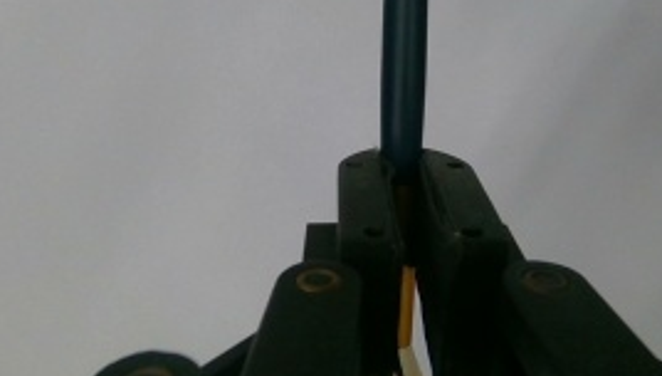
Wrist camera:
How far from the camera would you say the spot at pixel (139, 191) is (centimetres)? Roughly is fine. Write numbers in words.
thirty-one centimetres
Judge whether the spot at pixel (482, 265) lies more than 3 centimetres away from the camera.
yes
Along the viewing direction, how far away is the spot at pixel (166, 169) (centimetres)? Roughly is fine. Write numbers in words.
thirty-one centimetres
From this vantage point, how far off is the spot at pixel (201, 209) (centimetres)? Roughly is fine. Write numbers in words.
thirty-one centimetres
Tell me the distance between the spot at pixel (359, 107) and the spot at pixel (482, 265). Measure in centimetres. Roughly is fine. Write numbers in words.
twenty-two centimetres
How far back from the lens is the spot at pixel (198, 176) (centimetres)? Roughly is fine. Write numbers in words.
thirty-one centimetres
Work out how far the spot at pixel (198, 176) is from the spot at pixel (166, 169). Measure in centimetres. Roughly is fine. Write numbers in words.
two centimetres
